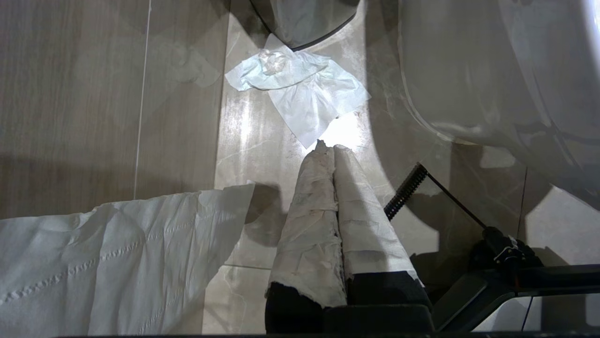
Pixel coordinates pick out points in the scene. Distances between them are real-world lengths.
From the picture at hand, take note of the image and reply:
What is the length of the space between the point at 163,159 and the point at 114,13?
0.18 m

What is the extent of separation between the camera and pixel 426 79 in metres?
0.55

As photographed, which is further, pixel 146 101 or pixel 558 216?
pixel 558 216

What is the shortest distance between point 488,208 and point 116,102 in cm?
66.7

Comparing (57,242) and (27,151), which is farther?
(27,151)

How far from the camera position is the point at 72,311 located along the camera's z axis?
11.1 cm

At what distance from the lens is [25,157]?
212mm

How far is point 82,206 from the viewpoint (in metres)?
0.27

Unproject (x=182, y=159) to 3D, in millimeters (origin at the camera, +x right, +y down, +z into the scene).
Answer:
(-182, -19, 461)

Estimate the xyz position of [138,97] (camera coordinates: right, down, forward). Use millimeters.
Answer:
(-178, -81, 329)

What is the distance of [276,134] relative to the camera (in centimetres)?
61.1

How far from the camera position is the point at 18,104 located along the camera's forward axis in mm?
202

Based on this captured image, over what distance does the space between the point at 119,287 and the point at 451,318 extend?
406mm

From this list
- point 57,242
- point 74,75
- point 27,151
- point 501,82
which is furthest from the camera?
point 501,82

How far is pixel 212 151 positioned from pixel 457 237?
522mm

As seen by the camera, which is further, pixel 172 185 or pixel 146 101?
pixel 172 185

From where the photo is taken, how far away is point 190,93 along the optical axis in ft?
1.51

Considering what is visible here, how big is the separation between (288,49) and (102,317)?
546mm

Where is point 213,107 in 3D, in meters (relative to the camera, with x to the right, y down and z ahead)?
(-0.167, -0.123, 0.576)

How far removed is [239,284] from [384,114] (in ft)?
1.51

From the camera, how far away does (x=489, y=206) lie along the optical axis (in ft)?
2.05

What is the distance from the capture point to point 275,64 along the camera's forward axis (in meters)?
0.59

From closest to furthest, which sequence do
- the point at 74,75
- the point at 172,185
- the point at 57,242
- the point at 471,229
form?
1. the point at 57,242
2. the point at 74,75
3. the point at 172,185
4. the point at 471,229
